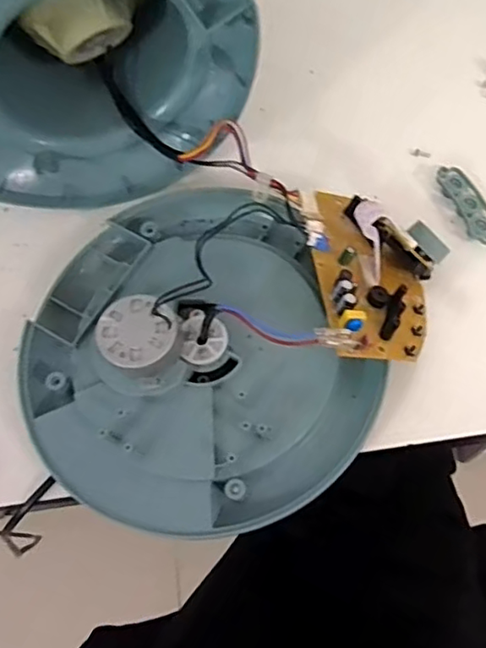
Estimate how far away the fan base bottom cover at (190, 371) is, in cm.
39.3
